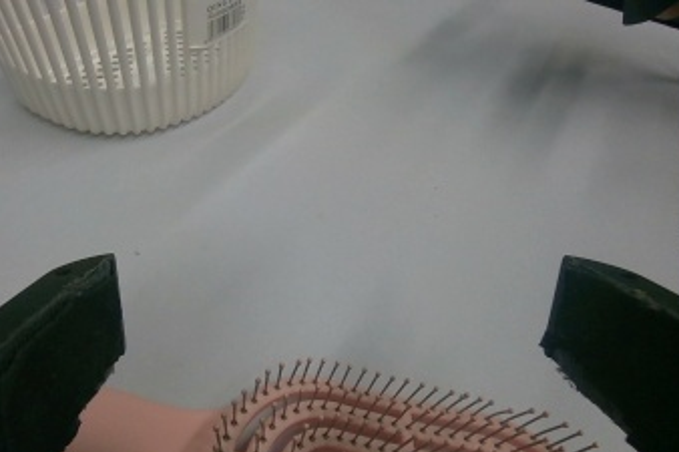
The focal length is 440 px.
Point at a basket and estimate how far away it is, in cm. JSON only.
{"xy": [119, 65], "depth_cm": 20.2}
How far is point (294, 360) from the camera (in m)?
0.171
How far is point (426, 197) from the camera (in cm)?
24.1
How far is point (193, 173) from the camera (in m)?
0.231
